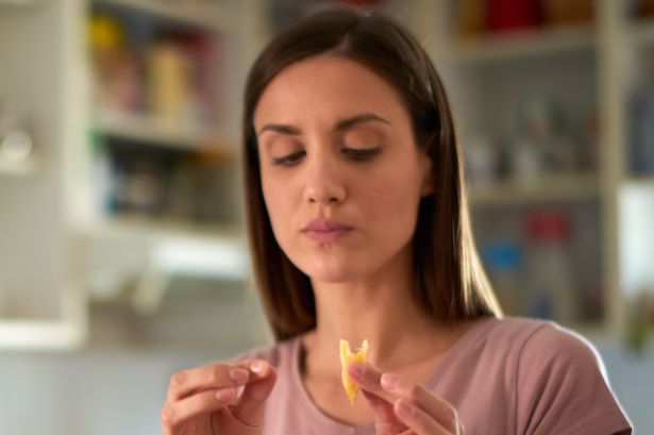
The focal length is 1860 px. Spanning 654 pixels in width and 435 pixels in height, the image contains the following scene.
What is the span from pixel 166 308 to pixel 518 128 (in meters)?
1.02

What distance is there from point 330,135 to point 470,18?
3047mm

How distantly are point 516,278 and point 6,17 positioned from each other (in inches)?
57.5

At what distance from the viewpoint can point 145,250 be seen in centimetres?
413

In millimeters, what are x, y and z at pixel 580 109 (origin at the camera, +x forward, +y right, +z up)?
(4749, 646, 277)

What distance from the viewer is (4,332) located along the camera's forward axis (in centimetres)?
364

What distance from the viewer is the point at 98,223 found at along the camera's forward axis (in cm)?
408

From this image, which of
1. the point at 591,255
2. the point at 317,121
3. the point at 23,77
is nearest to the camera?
the point at 317,121

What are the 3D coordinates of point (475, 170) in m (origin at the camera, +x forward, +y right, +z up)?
(4.68, 0.37, 0.12)

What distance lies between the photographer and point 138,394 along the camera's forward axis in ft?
14.9

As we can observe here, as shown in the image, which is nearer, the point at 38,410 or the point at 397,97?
the point at 397,97

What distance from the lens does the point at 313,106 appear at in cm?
178

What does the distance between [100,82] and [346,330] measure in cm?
238

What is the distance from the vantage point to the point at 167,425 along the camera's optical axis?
169cm

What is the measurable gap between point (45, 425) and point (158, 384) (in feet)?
1.39

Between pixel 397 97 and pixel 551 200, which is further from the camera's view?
pixel 551 200

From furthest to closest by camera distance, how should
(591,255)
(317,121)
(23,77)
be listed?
1. (591,255)
2. (23,77)
3. (317,121)

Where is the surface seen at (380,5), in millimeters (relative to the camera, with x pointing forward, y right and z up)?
(4723, 135, 537)

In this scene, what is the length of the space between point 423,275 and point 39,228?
2.13m

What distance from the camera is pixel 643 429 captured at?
14.0 feet

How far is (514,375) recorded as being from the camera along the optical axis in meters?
1.74

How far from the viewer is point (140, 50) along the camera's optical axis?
452 cm

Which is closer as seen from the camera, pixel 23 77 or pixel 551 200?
pixel 23 77
